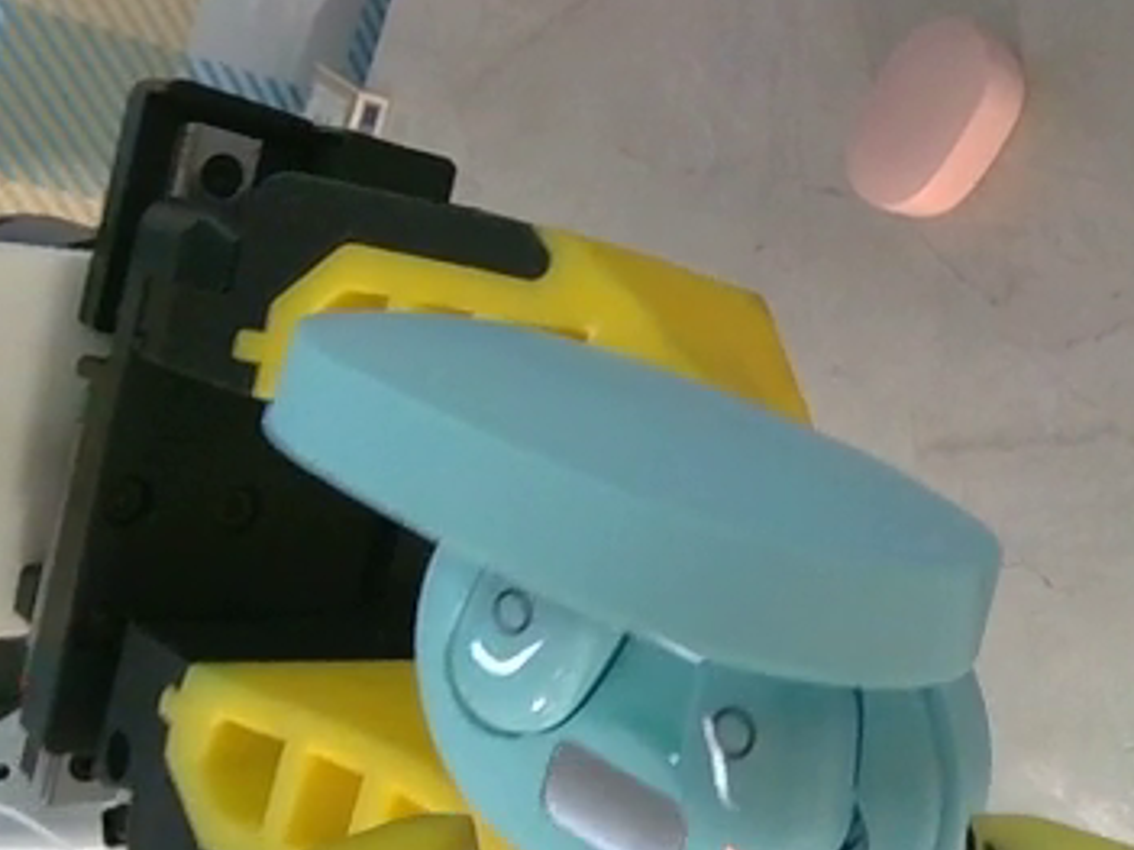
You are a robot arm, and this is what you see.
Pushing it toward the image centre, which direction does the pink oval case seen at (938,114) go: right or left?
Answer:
left
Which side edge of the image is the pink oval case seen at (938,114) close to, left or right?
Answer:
right
